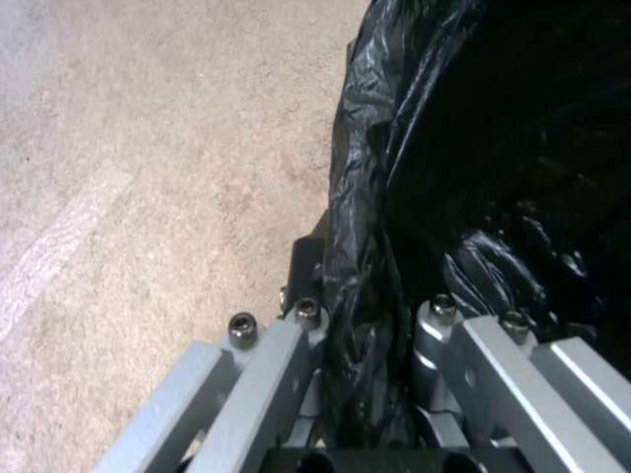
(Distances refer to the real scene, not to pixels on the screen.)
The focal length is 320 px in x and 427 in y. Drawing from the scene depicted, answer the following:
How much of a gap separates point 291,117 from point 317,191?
0.090 m

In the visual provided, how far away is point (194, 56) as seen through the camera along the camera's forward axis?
0.432 meters

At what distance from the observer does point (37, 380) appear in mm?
306

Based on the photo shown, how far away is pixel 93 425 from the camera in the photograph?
11.48 inches

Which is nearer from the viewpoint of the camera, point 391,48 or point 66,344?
point 391,48

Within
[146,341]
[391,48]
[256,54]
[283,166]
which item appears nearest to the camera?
[391,48]

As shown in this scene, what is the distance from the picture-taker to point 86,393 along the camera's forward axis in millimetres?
300

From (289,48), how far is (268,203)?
0.181 meters

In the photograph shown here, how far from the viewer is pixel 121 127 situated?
40.0cm

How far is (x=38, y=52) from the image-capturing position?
0.438 metres

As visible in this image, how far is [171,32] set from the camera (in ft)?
1.461

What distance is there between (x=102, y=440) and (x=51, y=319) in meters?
0.113

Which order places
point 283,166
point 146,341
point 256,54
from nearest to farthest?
1. point 146,341
2. point 283,166
3. point 256,54

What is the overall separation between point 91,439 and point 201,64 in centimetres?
34.7

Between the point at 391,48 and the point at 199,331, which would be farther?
the point at 199,331

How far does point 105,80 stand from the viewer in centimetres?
42.3

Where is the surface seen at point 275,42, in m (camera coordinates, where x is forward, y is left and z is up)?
(0.437, 0.056, 0.202)

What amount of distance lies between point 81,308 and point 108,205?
9.2cm

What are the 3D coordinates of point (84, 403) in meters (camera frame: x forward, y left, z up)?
(0.298, 0.219, -0.116)

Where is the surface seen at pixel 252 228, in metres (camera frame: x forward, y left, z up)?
(0.350, 0.070, 0.008)

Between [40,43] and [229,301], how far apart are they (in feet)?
1.348

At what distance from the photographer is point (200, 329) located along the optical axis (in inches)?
12.44

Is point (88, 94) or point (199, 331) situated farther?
point (88, 94)
